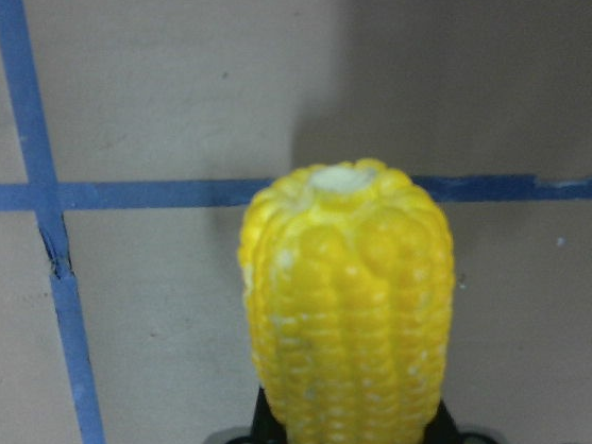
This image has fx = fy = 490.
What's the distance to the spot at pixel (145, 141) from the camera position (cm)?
About 17.2 cm
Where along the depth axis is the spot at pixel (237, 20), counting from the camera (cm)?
About 15.9 cm
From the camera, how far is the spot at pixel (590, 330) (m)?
About 0.199 m
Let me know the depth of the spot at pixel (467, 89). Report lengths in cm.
About 16.5 cm
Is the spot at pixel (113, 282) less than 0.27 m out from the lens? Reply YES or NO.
YES
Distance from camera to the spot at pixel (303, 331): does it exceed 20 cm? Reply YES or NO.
NO
